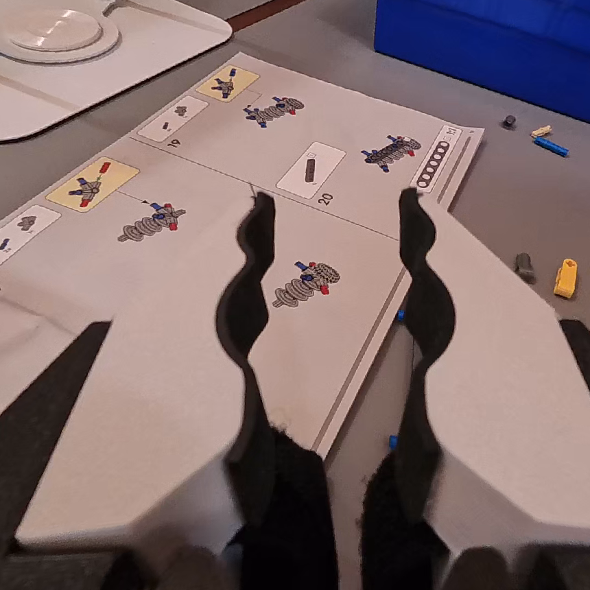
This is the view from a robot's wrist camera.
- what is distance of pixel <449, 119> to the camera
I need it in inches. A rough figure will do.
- Somewhere near 15in.
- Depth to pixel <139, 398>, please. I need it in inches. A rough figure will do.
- It's about 3in away.
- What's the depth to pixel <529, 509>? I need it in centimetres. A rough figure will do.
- 6cm.
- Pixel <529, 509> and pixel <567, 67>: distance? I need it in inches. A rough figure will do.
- Best guess: 16in.
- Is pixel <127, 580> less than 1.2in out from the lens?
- No.
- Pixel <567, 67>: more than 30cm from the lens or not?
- Yes.
